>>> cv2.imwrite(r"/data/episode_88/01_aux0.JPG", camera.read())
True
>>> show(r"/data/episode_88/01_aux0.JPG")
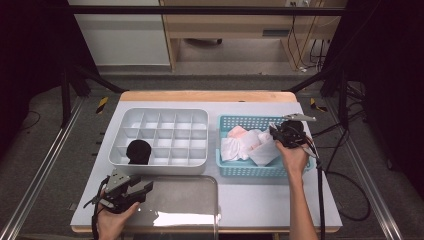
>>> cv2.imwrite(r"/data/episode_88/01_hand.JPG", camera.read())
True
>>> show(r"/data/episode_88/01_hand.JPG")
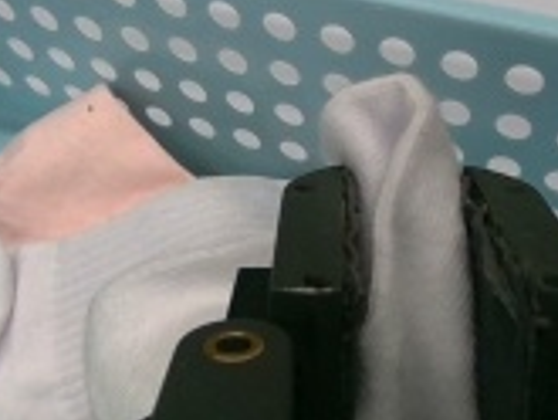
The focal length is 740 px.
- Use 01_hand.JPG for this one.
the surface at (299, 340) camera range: 7.8 centimetres
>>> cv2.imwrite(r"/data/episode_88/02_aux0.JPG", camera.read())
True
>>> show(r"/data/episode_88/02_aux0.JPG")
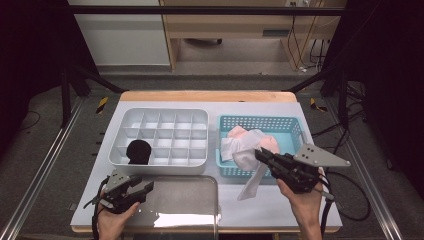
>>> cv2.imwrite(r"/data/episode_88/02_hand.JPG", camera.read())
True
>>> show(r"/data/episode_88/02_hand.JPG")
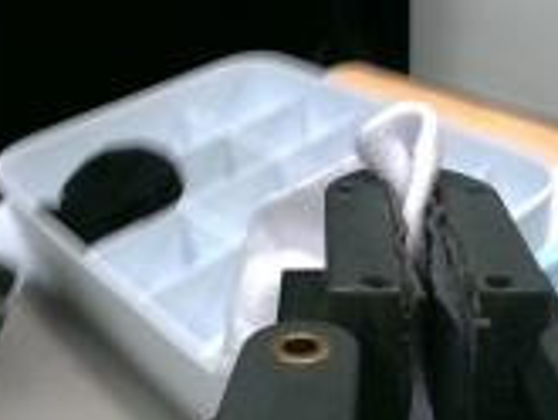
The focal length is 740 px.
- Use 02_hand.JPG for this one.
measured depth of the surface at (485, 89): 181.8 centimetres
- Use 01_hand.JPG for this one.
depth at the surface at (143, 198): 20.6 centimetres
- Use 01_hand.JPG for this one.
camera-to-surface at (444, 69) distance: 16.7 centimetres
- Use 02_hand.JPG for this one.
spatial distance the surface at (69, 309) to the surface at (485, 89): 153.2 centimetres
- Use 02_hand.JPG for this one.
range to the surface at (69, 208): 46.3 centimetres
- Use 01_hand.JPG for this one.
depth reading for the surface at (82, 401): 18.7 centimetres
